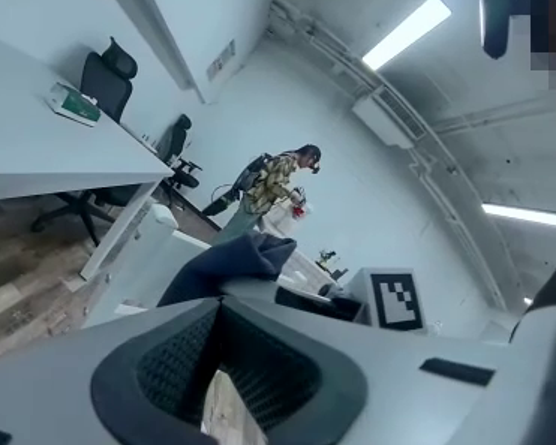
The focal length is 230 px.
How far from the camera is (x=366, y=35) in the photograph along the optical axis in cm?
213.7

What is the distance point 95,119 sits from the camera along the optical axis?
49.9 cm

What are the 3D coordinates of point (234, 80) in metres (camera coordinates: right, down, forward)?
(-0.563, -2.118, 2.932)

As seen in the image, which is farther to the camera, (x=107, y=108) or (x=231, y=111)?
(x=231, y=111)

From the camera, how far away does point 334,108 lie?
127.86 inches

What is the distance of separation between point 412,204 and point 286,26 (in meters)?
3.39

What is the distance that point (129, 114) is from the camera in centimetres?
163.1

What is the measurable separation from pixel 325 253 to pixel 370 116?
6.816ft

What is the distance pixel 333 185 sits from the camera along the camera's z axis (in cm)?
347.3

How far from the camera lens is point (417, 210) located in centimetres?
381.4

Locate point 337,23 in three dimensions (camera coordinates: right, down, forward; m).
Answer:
(0.868, -2.332, 2.177)

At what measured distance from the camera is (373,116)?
2.92 meters

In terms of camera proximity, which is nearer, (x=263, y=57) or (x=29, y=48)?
(x=29, y=48)

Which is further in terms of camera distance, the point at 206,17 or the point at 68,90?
the point at 206,17

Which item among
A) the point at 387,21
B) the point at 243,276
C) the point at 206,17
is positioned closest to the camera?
the point at 243,276

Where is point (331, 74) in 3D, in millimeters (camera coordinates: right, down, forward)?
(923, -2205, 3082)

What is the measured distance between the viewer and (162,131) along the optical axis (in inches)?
97.99

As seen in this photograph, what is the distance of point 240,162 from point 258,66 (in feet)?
4.98

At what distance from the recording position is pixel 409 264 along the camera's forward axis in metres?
3.98

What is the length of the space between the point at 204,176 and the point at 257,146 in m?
0.89

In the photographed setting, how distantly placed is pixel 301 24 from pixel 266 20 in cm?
54.8

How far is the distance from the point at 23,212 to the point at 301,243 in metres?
3.32

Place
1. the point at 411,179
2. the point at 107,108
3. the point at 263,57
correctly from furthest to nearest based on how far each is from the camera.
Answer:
the point at 411,179
the point at 263,57
the point at 107,108
